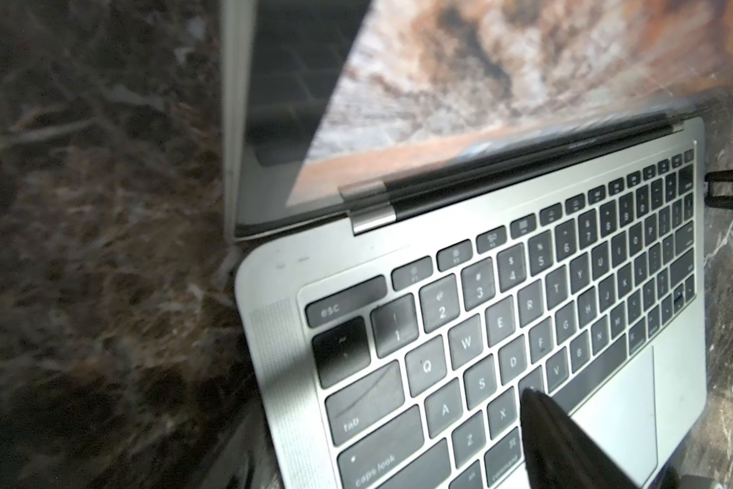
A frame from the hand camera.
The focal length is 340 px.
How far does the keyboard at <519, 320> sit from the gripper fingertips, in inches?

2.9 in

